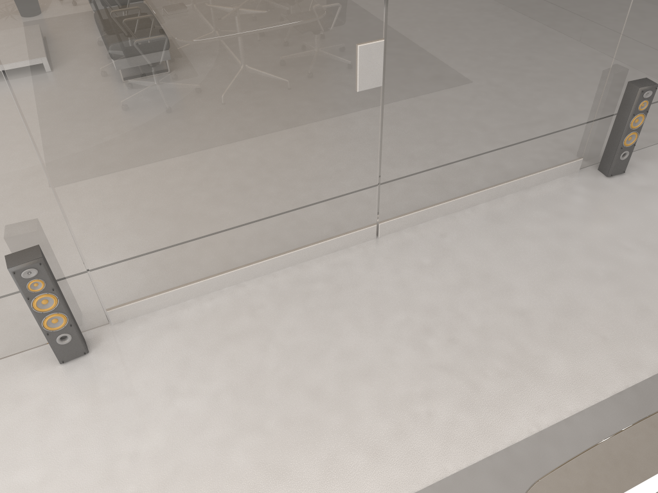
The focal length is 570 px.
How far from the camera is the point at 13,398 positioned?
9.48ft

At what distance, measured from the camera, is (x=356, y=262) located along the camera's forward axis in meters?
3.58

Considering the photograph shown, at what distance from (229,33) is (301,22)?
0.34 meters

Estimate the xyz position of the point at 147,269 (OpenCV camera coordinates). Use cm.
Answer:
(-99, 12, 311)

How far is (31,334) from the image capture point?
3.06m

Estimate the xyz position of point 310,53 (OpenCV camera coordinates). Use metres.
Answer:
(-0.09, -0.93, 2.75)

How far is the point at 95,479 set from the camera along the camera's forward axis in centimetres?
256

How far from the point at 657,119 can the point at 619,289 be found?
68.0 inches

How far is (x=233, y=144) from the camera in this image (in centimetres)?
287

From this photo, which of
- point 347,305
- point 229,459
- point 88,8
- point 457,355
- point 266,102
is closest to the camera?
point 88,8

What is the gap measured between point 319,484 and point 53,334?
60.2 inches

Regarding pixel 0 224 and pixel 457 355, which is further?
pixel 457 355

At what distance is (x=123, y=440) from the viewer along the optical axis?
106 inches

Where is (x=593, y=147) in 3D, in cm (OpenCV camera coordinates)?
(194, -72, 419)

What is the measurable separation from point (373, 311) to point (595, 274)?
1387 mm

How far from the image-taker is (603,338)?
10.1 ft

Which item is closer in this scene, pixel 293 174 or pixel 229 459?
pixel 229 459

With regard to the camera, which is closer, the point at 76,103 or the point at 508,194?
the point at 76,103

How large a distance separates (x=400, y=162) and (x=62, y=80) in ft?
6.18

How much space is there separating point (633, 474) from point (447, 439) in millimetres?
992

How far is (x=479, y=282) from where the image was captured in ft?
11.2

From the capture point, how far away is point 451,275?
3.47m

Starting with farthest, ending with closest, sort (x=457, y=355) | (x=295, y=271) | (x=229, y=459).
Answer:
(x=295, y=271)
(x=457, y=355)
(x=229, y=459)
